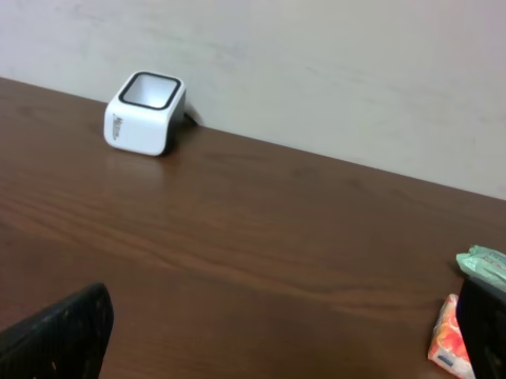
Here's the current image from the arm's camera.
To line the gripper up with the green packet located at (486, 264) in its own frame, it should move 23 cm to the right and 17 cm down.
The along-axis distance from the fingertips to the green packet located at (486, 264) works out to 24 cm.
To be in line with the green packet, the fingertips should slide 23 cm to the right.
